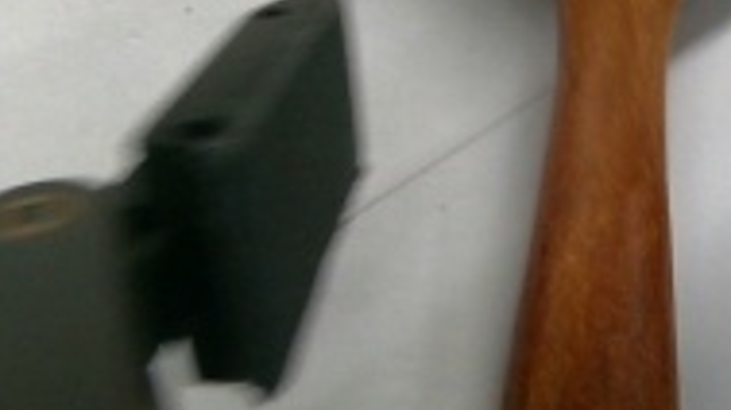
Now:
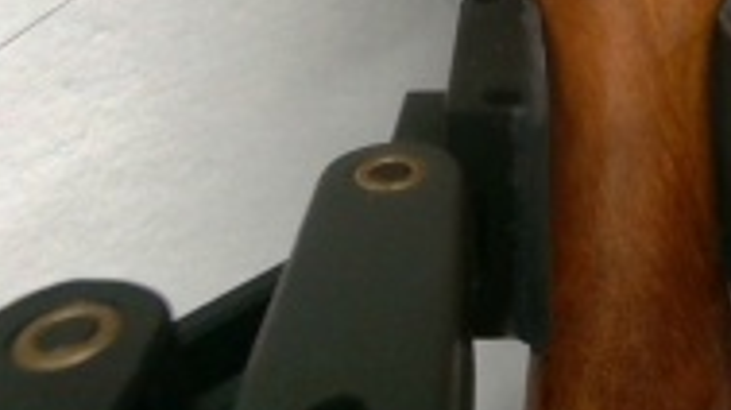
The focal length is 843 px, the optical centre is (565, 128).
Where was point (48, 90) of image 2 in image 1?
out of view
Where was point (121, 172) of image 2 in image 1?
out of view
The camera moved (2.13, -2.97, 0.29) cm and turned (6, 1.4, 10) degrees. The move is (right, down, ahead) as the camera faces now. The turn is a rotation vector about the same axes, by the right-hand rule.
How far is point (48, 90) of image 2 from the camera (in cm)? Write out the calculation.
Match in image 1: out of view, so can't triangulate
Estimated depth: about 15.5 cm
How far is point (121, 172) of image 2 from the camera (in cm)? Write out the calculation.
Match in image 1: out of view, so can't triangulate
Estimated depth: about 15.3 cm
